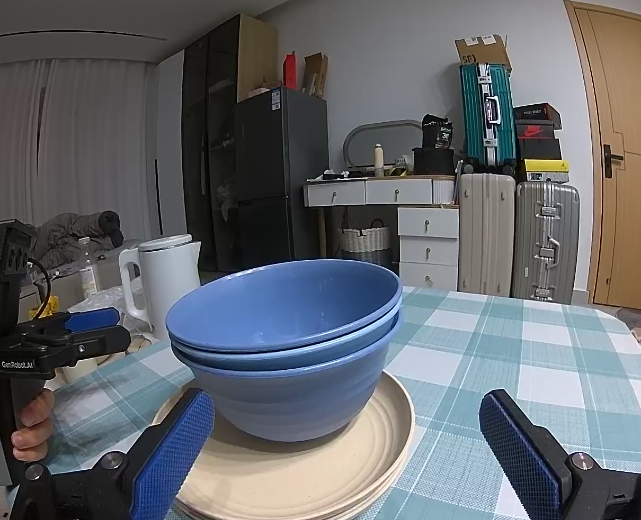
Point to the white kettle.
162,279
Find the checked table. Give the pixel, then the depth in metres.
516,353, 0.4 m
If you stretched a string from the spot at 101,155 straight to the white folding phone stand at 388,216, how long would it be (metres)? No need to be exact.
I can't answer that: there isn't a white folding phone stand in the photo.
